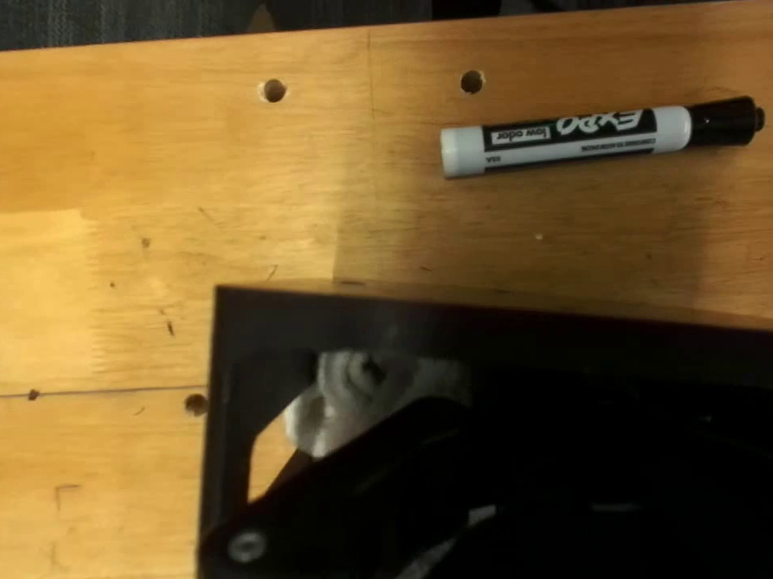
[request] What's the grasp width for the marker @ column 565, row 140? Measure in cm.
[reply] 1.6
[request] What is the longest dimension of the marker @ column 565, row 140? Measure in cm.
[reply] 11.8
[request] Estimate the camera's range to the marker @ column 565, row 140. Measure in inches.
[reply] 8.5
